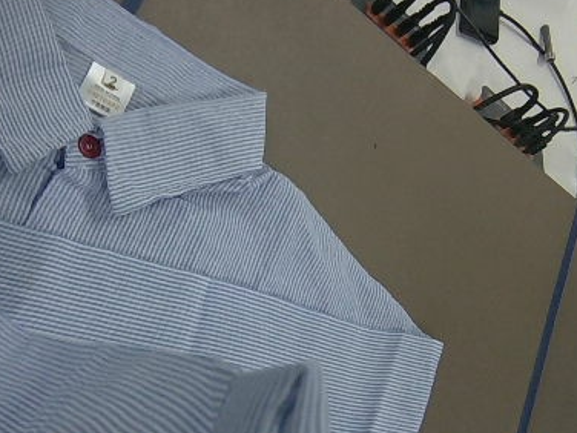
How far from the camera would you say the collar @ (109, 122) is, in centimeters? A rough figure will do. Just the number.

37

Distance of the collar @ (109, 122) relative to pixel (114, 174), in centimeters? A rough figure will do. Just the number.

3

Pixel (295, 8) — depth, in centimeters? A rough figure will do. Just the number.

47

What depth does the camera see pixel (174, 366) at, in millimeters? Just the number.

242

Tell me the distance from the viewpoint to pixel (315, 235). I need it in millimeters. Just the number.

446

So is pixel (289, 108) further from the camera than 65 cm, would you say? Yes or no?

no

